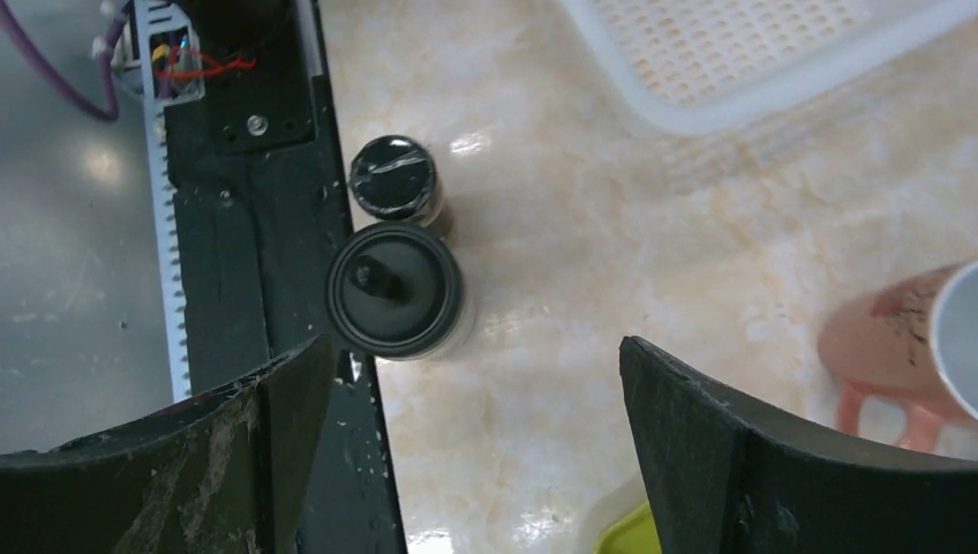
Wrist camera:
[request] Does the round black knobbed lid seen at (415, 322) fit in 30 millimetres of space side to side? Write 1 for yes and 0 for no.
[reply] 0
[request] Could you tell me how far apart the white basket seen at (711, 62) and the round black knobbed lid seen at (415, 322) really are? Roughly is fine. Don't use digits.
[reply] two hundred eighty millimetres
